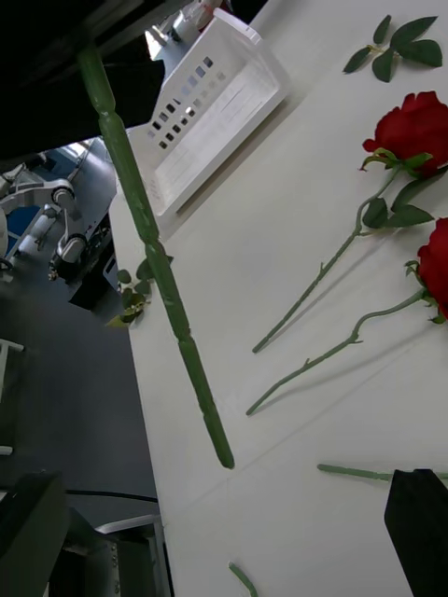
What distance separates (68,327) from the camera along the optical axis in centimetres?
275.7

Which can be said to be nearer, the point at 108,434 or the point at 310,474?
the point at 310,474

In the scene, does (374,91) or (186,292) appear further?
(186,292)

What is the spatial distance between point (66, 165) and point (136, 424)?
387.3cm

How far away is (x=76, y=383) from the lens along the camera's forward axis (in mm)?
2331

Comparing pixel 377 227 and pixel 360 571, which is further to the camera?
pixel 377 227

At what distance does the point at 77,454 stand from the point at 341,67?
2123 millimetres

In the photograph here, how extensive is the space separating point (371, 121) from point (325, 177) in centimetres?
9.4

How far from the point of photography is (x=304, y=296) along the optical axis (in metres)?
0.461

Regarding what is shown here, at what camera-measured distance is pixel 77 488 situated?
74.45 inches

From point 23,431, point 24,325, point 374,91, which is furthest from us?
point 24,325

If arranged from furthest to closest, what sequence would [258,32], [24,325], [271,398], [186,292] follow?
[24,325] → [258,32] → [186,292] → [271,398]

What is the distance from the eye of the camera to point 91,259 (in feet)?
8.344

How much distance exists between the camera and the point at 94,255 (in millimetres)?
2534

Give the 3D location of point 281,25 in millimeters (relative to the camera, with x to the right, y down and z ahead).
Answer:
(134, -594, 784)

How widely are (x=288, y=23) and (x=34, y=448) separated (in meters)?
2.629

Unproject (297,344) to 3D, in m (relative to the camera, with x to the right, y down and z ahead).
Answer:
(0.094, 0.054, 0.443)

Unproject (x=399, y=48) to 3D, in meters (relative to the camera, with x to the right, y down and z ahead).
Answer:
(0.251, -0.353, 0.507)

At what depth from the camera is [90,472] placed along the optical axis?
1.870 m

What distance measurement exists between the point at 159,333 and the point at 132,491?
1259 mm

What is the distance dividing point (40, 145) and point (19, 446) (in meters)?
2.981

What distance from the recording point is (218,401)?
1.622ft

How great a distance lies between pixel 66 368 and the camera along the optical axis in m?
2.504
